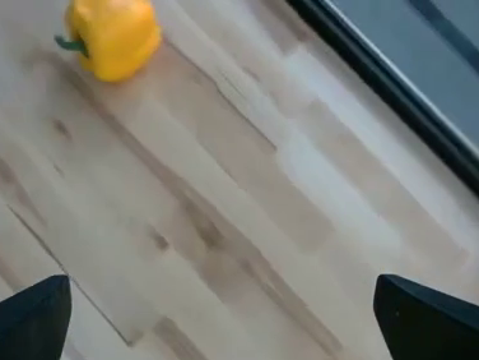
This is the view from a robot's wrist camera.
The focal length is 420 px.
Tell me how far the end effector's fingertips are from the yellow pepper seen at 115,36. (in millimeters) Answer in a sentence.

The straight-line distance between the gripper tips and the yellow pepper seen at 115,36 is 316 millimetres.

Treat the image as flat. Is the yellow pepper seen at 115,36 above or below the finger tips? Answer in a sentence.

The yellow pepper seen at 115,36 appears above the finger tips in the image.

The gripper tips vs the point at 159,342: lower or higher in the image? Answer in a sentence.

The gripper tips are higher in the image.

